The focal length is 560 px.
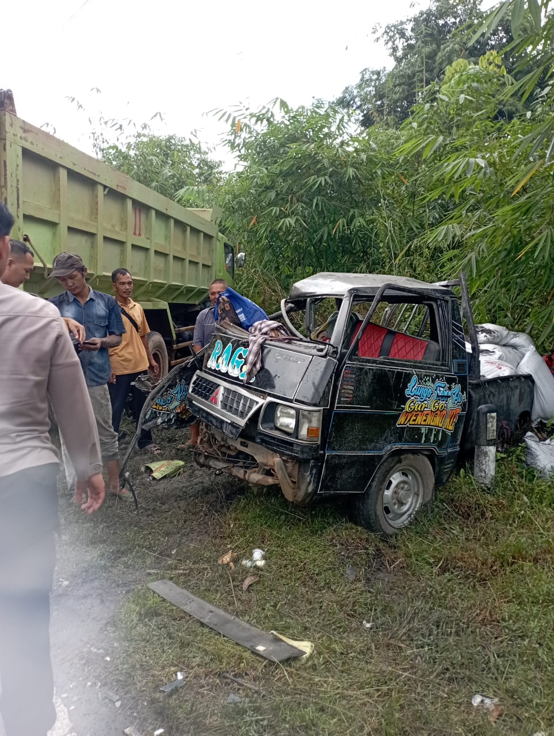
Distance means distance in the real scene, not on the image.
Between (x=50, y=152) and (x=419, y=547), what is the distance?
4.19 m

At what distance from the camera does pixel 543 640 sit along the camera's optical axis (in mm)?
2752

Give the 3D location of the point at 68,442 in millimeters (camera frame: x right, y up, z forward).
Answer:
(-706, -253, 1908)

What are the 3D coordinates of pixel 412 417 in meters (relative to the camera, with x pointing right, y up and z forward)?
(0.92, -0.34, 3.83)

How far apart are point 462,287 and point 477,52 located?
15921 mm

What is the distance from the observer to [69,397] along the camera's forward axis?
6.06 feet

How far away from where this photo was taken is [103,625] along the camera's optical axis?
2914mm

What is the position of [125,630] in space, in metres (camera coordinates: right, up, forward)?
(-0.77, -1.34, 2.86)

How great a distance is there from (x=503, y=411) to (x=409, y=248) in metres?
3.60

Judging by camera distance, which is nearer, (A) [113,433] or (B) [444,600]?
(B) [444,600]

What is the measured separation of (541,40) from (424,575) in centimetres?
341

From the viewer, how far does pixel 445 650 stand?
2.73 m

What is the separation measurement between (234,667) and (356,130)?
8018 millimetres

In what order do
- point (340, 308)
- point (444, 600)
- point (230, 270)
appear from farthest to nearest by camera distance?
point (230, 270)
point (340, 308)
point (444, 600)

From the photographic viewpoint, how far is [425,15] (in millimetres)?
17609

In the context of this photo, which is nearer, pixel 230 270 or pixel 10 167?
pixel 10 167

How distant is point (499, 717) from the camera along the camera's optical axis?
231 centimetres

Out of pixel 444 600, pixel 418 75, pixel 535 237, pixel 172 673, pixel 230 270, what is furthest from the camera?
pixel 418 75

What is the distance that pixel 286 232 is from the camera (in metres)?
8.70

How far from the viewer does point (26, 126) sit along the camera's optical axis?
4.36 m

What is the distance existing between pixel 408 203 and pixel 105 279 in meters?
4.65

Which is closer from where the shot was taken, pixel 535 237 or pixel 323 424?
pixel 323 424

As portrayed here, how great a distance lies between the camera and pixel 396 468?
3.84m
